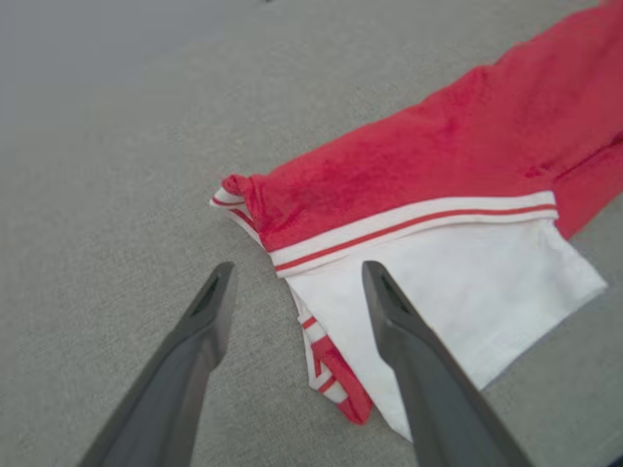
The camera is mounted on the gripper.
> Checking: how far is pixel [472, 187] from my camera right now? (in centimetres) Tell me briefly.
The depth is 19.4 cm.
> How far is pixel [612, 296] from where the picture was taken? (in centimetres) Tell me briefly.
Roughly 17.6 cm.
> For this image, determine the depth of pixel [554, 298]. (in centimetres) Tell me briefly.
Approximately 17.2 cm.
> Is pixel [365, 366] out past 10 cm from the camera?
yes
